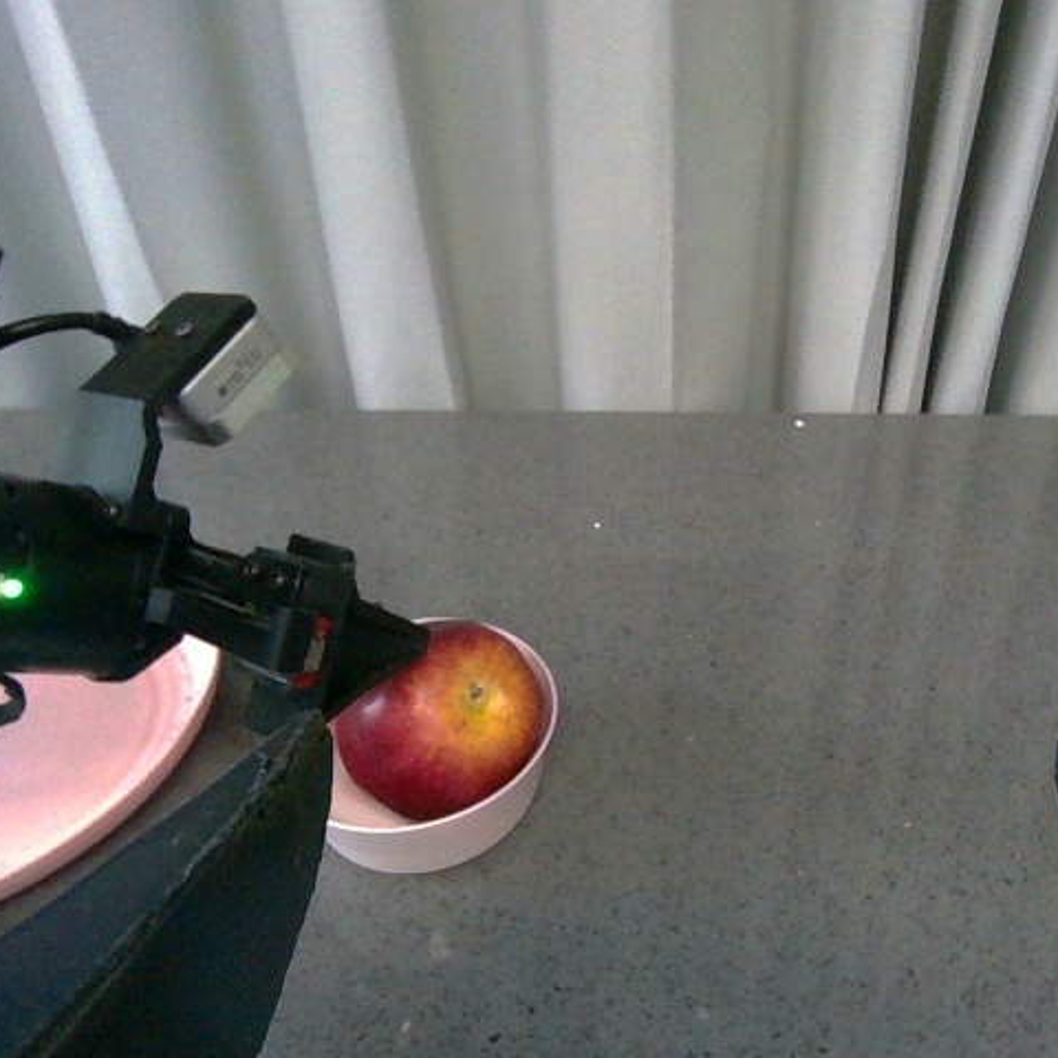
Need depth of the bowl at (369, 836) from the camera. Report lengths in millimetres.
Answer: Around 338 millimetres.
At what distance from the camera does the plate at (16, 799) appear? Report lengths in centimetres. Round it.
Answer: I'd say 39 centimetres.
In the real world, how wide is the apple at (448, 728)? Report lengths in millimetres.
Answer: 81 millimetres, roughly.
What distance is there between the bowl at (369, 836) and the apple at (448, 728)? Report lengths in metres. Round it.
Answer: About 0.05 metres apart.
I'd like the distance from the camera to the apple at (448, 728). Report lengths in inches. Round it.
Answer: Somewhere near 14 inches.
